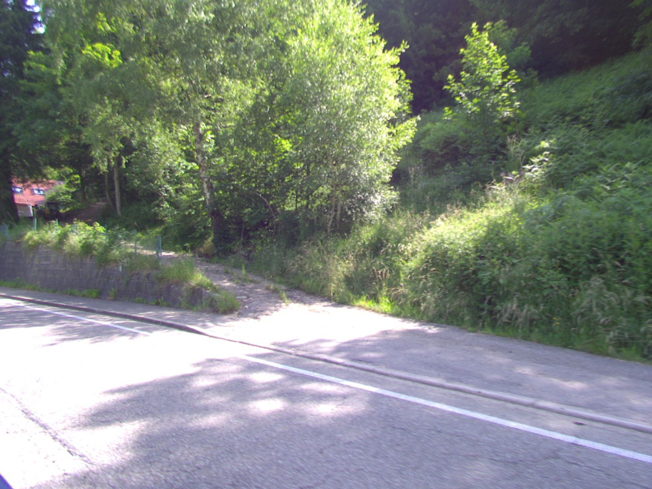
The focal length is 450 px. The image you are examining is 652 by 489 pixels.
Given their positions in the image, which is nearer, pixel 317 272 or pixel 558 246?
pixel 558 246

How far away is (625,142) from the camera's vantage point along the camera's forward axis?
14.2 metres

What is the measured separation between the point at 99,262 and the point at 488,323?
13730 mm

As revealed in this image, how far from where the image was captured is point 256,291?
40.4 feet

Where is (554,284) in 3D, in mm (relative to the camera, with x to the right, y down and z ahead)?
(4153, 709, 8012)

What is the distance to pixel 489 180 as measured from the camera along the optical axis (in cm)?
1671

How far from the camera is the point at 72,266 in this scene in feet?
59.4

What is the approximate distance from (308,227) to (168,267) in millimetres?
4898

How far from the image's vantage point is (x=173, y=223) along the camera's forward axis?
72.1ft

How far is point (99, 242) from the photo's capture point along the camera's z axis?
1643 cm

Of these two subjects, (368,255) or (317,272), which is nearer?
(368,255)

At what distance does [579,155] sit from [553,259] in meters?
8.51

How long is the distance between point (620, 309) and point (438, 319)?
3.20 m

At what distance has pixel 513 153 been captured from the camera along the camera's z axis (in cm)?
1724

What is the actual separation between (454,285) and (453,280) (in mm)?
331

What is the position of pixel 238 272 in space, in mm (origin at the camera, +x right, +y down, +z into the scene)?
(-2864, 899, 14748)

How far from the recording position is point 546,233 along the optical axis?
28.1 feet

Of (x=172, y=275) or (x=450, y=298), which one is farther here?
(x=172, y=275)

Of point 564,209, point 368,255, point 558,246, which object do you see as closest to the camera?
point 558,246

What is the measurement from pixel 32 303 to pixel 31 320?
5513mm

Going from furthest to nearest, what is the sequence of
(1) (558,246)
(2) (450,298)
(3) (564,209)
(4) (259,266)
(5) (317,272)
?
(4) (259,266) → (5) (317,272) → (3) (564,209) → (2) (450,298) → (1) (558,246)

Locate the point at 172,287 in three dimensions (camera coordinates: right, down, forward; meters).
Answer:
(-4.38, 1.19, 12.75)

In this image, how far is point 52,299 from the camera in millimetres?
15704
